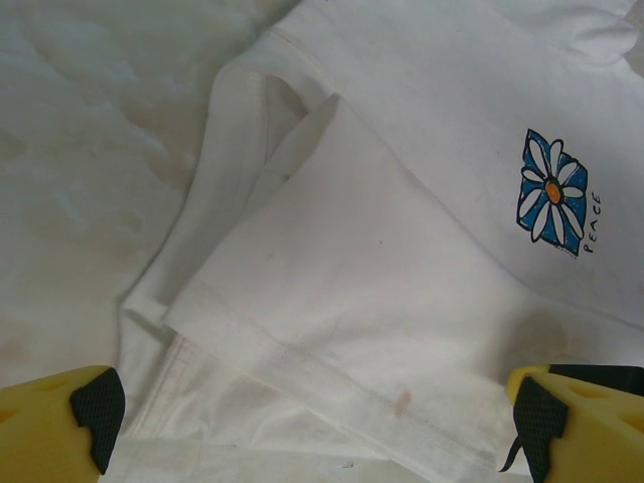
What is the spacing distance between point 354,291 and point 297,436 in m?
0.078

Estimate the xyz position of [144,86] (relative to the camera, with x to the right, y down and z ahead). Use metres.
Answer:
(-0.080, -0.074, 0.183)

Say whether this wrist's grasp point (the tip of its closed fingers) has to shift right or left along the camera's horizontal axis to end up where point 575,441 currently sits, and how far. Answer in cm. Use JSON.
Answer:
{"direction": "right", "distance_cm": 4.9}

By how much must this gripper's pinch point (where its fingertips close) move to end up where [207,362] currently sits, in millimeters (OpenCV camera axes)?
(-50, 20, 87)

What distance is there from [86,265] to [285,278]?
89 millimetres

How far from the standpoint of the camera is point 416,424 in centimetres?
22.0

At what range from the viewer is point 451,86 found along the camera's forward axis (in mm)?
262

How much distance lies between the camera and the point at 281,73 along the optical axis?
212mm

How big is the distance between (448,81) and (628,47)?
0.227 m

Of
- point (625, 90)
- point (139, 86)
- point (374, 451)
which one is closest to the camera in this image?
point (139, 86)

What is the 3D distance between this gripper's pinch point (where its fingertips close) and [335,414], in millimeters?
121

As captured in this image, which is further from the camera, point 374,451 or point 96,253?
point 374,451

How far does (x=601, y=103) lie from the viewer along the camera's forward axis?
32.8 centimetres

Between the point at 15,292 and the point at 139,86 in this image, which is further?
the point at 139,86

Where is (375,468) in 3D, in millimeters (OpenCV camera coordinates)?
(32, 118, 208)

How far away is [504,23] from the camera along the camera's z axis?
0.291 meters

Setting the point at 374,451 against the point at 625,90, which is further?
the point at 625,90

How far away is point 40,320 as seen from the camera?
0.513 feet

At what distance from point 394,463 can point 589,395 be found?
16.0cm

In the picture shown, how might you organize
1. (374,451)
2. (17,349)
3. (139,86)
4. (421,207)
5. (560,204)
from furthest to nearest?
(560,204) > (421,207) > (374,451) > (139,86) > (17,349)

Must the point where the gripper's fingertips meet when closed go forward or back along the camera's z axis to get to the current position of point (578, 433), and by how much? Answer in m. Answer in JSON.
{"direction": "back", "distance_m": 0.020}

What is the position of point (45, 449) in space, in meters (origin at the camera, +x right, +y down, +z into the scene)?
(-0.049, 0.037, 0.070)

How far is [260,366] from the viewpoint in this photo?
190mm

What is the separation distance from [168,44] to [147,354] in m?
0.146

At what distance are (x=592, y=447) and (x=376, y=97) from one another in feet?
0.682

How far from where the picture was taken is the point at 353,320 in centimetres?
21.3

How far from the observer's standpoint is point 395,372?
21.9 cm
